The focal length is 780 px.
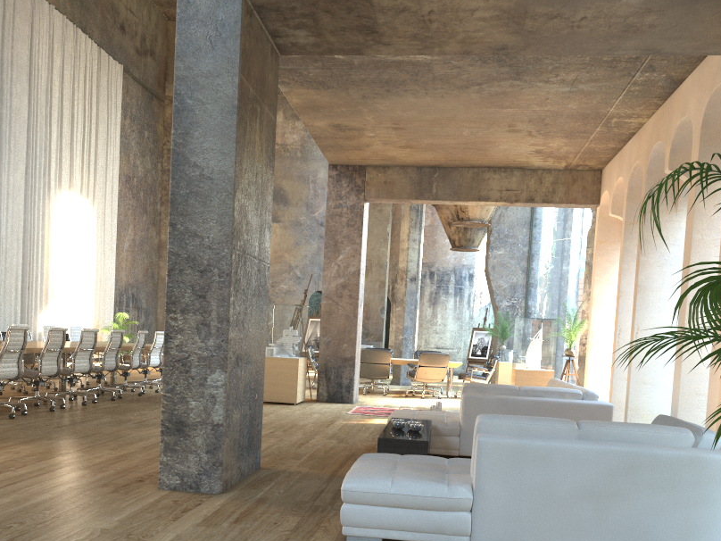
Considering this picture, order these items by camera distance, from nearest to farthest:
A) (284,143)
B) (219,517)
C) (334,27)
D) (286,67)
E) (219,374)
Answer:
(219,517), (219,374), (334,27), (286,67), (284,143)

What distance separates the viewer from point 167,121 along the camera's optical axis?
91.4 feet

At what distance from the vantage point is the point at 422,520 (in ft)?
13.0

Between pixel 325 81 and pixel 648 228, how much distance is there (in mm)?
4172

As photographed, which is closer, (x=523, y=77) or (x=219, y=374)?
(x=219, y=374)

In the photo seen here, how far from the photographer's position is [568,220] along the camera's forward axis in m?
28.5

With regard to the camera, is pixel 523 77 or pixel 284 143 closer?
pixel 523 77

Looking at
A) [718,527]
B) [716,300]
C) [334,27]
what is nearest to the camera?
[716,300]

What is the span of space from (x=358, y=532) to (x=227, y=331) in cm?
174

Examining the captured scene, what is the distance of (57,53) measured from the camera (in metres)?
20.0

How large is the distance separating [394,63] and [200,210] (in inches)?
147

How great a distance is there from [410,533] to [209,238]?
2.37 meters

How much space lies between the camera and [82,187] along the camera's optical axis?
21280mm

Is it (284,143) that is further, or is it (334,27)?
(284,143)

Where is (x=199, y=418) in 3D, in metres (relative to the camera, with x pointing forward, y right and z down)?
(5.11, -1.07, 0.98)

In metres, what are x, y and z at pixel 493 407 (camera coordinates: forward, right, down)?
(7.19, 1.22, 1.26)

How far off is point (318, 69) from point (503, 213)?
1129 centimetres

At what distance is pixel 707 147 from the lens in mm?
7708

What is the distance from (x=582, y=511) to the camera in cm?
389

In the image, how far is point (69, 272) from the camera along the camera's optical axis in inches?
805

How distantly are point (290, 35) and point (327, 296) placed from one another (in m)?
7.18

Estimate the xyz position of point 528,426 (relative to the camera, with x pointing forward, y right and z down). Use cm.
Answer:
(407, 88, 81)

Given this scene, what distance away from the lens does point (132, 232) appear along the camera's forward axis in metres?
25.1
